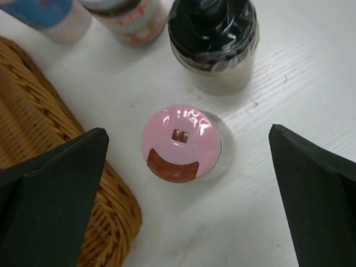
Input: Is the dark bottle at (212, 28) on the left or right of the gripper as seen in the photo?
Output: right
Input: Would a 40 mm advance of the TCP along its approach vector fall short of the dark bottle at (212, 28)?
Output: yes
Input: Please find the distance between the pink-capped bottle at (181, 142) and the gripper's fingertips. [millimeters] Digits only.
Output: 13
